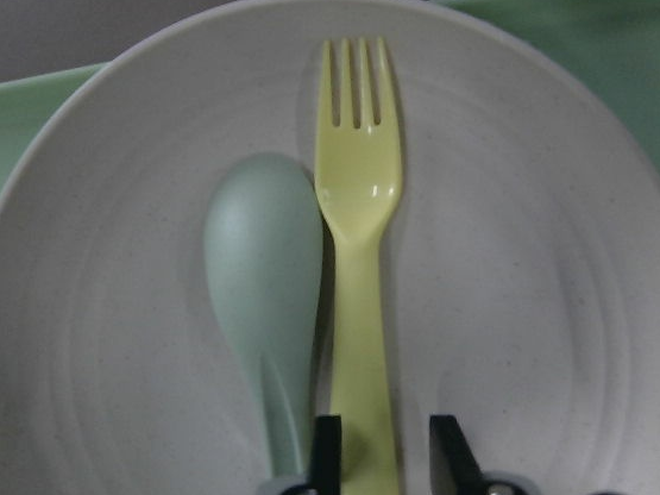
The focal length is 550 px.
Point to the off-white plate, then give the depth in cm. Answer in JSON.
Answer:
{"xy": [555, 263], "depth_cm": 15.8}

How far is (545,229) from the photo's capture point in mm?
158

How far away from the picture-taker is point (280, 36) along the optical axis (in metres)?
0.159

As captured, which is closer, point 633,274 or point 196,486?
point 633,274

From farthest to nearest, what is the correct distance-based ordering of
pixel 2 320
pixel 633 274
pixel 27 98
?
pixel 27 98 → pixel 2 320 → pixel 633 274

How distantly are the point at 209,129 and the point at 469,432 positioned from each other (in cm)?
12.0

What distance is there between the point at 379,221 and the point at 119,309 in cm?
8.7

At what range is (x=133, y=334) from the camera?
0.578ft

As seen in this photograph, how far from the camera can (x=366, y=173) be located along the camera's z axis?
0.164m

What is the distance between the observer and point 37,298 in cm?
17.0

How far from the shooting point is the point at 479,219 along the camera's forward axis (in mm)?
163

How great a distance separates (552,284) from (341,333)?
2.47 inches

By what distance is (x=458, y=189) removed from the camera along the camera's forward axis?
0.164 m

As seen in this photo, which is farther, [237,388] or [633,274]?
[237,388]

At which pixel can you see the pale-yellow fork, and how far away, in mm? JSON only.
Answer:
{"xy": [359, 192], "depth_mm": 164}

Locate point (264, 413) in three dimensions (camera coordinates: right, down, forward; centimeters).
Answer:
(-2.0, 5.0, 16.5)

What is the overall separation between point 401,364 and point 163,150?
0.322 feet

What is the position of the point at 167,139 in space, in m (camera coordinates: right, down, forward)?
(-0.050, -0.033, 0.171)

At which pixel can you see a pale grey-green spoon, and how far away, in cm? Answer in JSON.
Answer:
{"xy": [264, 263], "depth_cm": 15.9}

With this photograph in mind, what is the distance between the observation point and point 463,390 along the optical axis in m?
0.163
